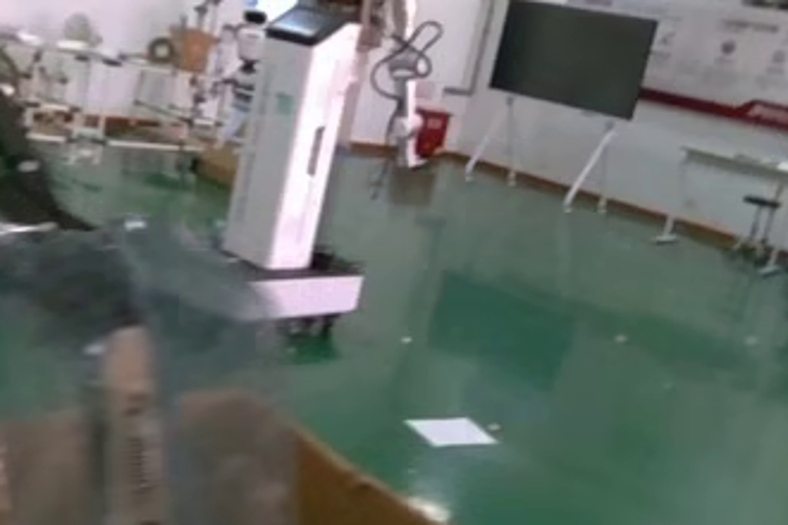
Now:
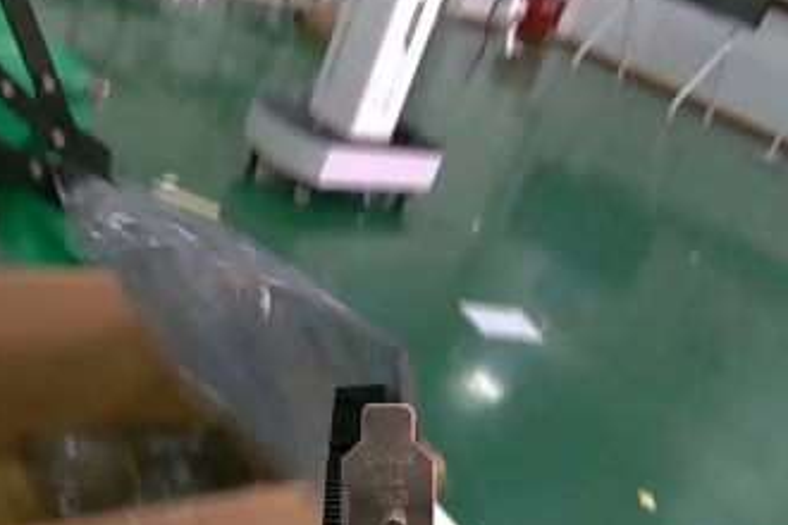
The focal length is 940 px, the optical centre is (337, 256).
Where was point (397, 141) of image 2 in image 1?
[316, 267]
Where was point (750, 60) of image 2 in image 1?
[630, 149]
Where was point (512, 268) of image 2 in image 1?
[445, 377]
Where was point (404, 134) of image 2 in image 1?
[322, 258]
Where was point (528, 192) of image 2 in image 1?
[447, 300]
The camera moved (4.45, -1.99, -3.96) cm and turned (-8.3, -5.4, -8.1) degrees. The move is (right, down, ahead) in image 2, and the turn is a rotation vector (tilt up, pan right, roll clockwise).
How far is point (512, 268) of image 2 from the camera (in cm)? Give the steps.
Same point in image 1: (445, 377)
Lens distortion: small
Corrected for the turn = (445, 377) rotated by (8.3, 5.4, 8.1) degrees = (526, 262)
Shift in x = 526 − 512 = 14 px
Pixels from centre = 526 − 337 = 189 px
Depth = (focal length × move right − pixels from centre × move ahead) / shift = (940 × 4.45 − 189 × (-3.96)) / 14 = (4183 − (-748.44)) / 14 = 4931.44 / 14 = 352.2 cm
